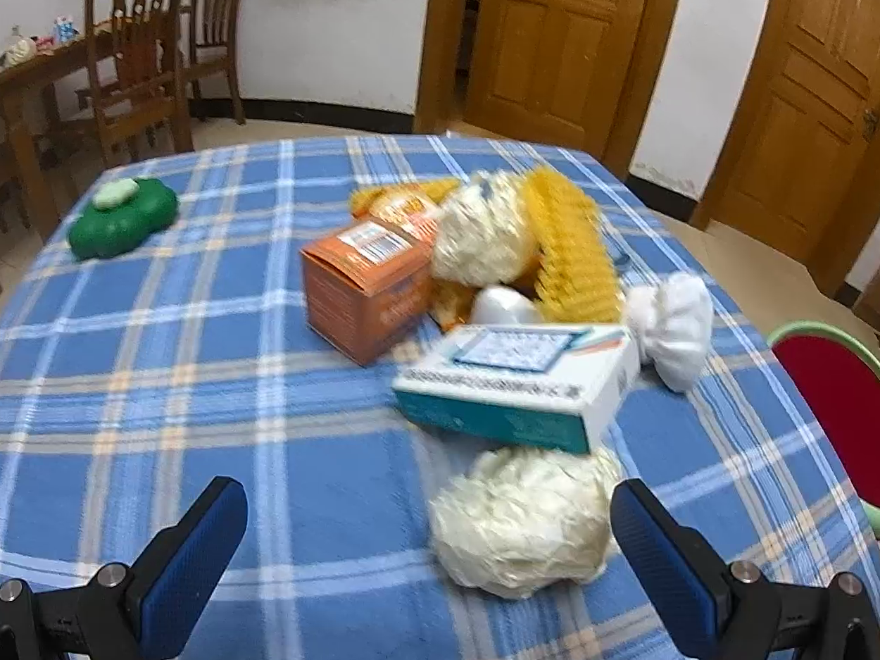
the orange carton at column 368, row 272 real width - 6 cm.
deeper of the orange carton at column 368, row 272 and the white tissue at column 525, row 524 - The orange carton.
